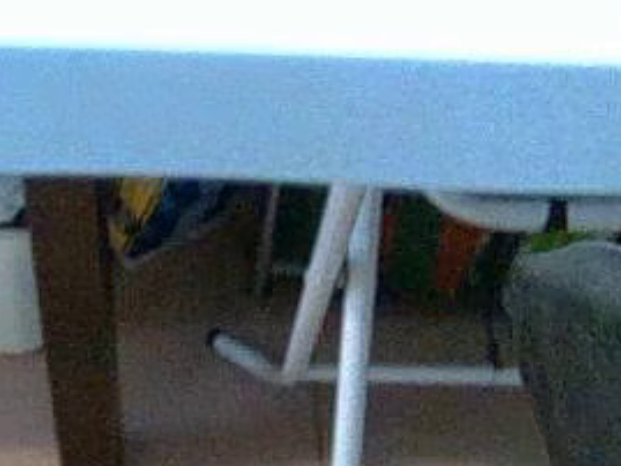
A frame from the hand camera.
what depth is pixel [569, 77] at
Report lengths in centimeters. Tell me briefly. Looking through the camera, pixel [569, 77] is about 24.6cm away.
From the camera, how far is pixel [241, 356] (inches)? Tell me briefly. From the lens, pixel [241, 356] is about 45.4in away.
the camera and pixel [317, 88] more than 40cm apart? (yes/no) no
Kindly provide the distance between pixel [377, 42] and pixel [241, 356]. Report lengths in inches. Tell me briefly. A string stretched from pixel [377, 42] to pixel [241, 356] would measure 36.9in.
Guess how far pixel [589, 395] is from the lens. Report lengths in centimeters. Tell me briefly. From the viewpoint of this photo, pixel [589, 395] is 9.2cm away.
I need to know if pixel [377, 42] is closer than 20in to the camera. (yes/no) yes
